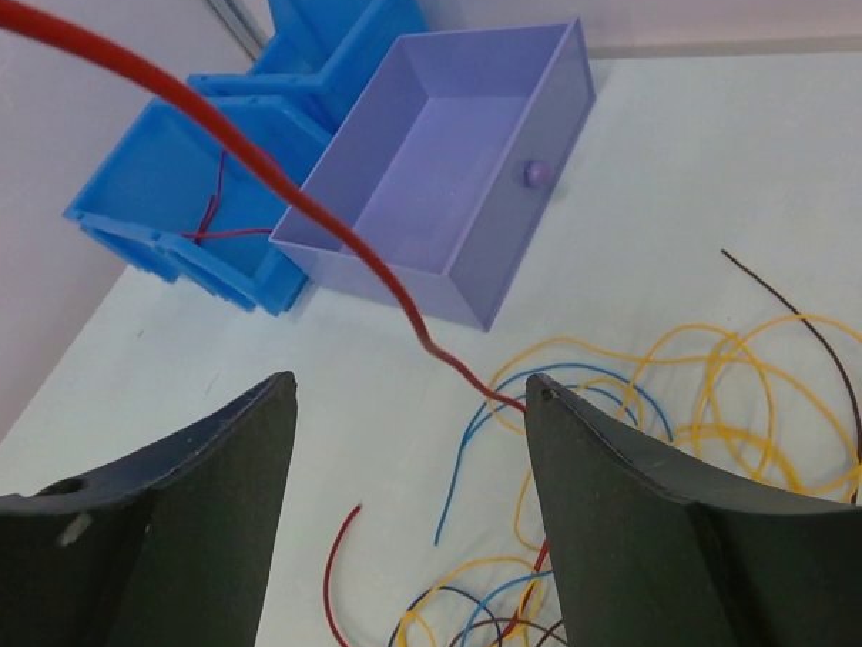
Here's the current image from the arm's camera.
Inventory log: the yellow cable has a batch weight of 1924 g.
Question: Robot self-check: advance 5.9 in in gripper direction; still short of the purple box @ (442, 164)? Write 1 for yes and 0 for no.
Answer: 1

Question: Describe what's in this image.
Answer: A wrist-camera view shows dark gripper fingers around a red cable, with blue bins, an open purple box and loose yellow, blue, red and black cables on a white surface.

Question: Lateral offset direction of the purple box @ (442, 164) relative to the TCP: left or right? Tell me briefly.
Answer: The purple box @ (442, 164)? right.

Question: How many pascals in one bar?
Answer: One bar is 100,000 pascals.

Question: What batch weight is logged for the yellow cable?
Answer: 1924 g

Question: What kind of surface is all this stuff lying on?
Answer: It's lying on a plain white, flat surface, probably a tabletop.

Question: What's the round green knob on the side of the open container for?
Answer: The knob is purple rather than green, and its purpose isn't clear from the photo, though it may be a handle.

